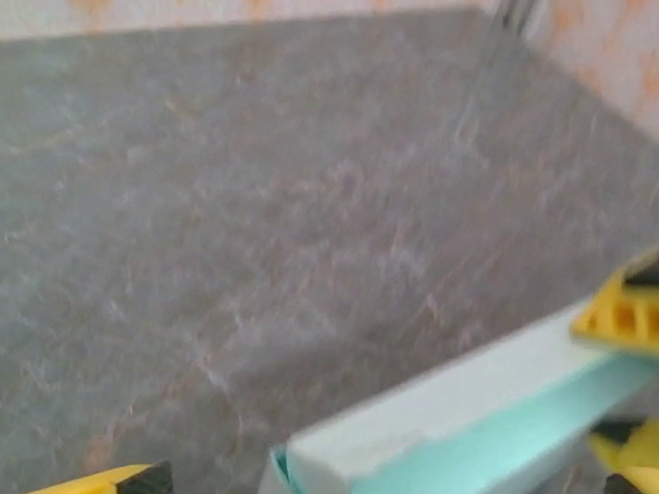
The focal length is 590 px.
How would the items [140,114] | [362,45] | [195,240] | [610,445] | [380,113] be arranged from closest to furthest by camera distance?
[610,445] < [195,240] < [140,114] < [380,113] < [362,45]

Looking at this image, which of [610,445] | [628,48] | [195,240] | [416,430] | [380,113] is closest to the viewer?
[416,430]

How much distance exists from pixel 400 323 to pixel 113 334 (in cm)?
15.4

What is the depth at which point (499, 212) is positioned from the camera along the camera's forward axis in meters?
0.435

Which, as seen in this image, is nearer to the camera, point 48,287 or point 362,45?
point 48,287

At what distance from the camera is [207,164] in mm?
408

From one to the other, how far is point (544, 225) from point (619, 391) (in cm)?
25.2

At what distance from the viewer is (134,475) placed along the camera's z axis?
0.085m

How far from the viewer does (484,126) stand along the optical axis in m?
0.518

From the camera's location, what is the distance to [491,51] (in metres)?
0.631

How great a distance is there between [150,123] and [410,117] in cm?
20.8

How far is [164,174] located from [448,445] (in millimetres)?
291

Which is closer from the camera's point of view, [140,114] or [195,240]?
[195,240]

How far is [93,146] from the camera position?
399mm

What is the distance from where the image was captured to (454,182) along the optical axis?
1.477ft

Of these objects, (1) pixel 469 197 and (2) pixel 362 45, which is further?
(2) pixel 362 45

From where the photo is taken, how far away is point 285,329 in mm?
324

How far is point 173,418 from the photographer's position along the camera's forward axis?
0.907 ft

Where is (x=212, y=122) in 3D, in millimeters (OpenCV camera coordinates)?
(-84, -90, 442)

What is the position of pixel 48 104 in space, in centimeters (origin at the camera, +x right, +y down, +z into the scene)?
(-18.9, -9.6, 42.0)

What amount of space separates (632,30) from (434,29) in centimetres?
21.6

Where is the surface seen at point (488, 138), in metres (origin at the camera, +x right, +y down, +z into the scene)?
(0.138, -0.093, 0.506)

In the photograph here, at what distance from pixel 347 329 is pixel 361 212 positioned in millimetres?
102
